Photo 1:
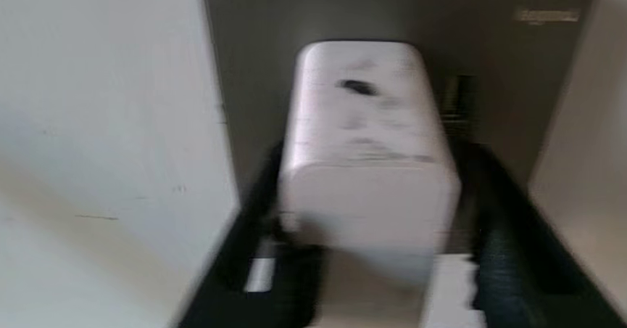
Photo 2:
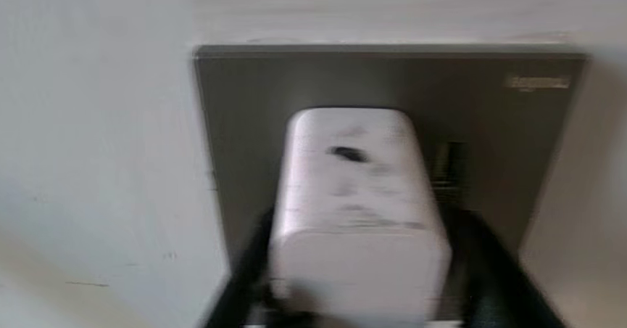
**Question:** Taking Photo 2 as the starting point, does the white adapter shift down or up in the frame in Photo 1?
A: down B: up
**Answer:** B

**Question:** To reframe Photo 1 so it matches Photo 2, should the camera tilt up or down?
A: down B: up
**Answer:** B

